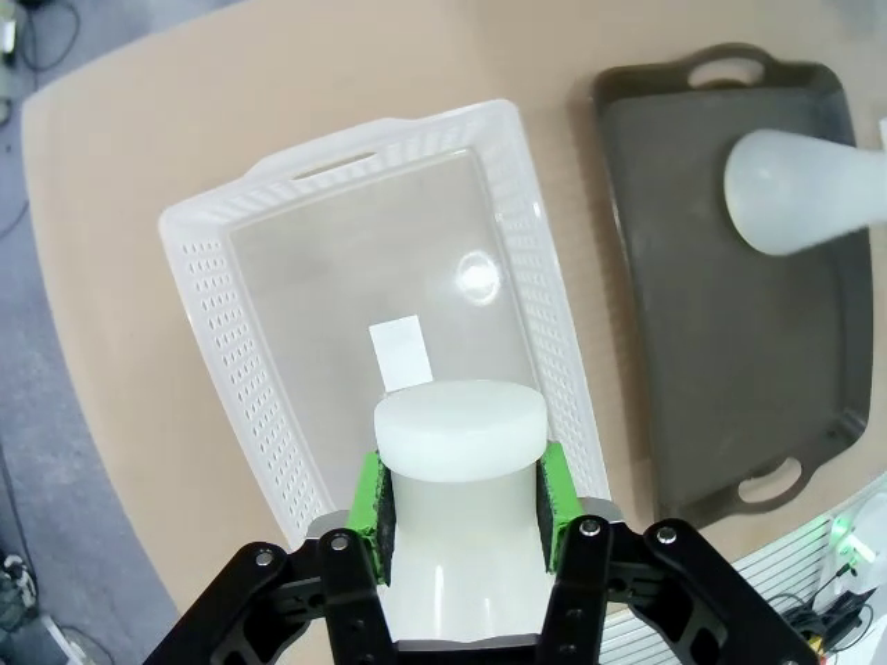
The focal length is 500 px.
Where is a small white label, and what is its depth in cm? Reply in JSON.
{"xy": [402, 349], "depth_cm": 35.4}
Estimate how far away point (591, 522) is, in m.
0.10
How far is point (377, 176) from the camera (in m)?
0.32
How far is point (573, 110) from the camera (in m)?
0.33
